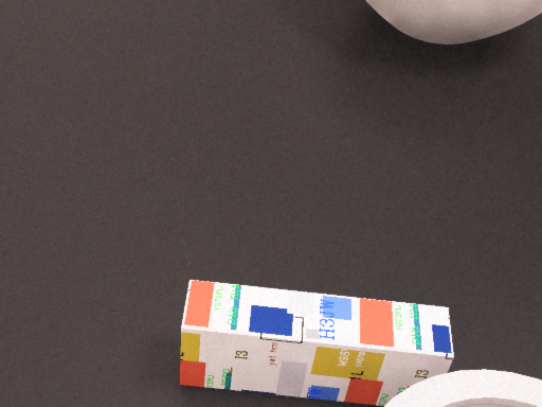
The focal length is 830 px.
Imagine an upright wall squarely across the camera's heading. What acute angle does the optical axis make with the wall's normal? ~44°
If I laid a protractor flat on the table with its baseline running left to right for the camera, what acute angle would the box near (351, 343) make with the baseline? ~4°
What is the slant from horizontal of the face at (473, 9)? ~70°
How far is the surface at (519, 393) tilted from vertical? ~90°
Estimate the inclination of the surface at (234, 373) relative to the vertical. ~0°
